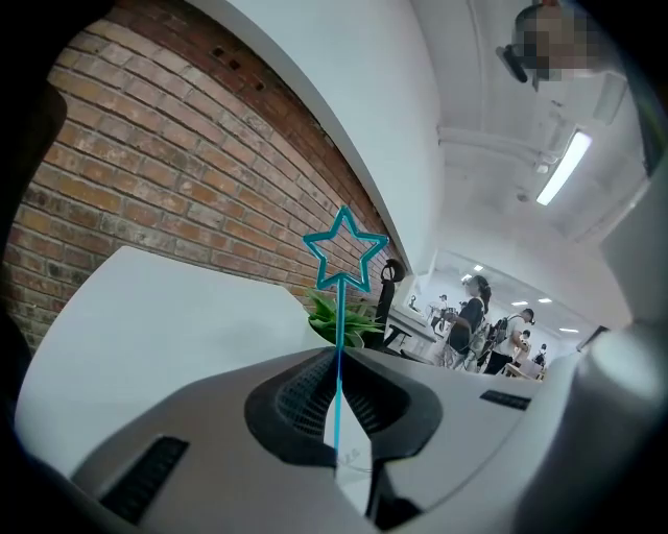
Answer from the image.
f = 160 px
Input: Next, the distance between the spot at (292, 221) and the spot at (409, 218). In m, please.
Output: Approx. 1.197 m
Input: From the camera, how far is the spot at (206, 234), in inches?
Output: Approx. 16.6 in
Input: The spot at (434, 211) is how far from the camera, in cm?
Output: Approx. 226.2 cm
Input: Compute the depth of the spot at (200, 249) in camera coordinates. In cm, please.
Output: Approx. 42.5 cm
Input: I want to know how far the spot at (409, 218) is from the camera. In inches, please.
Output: Approx. 55.3 in
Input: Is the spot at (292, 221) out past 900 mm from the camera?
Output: No
